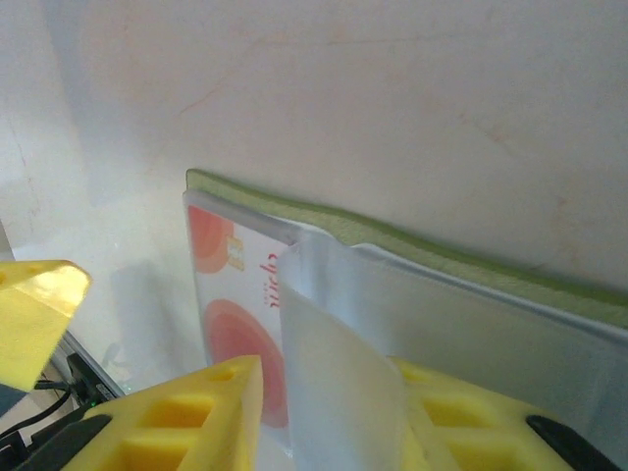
[INFO] delta to the green cover seen at 596,303 (gripper frame): 52mm right; 29mm up; 10mm back.
